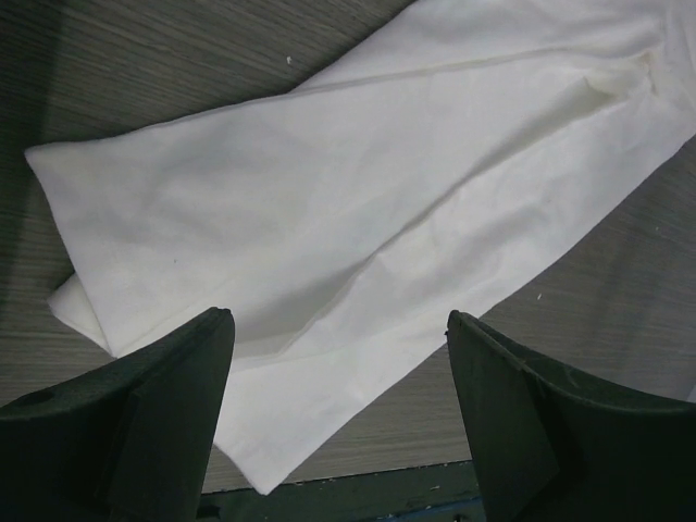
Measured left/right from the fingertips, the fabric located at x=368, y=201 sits 16 millimetres right.
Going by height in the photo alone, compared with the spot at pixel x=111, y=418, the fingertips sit higher.
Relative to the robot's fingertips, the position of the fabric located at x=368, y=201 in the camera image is higher.
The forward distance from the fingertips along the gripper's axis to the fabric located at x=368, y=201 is 122 millimetres.
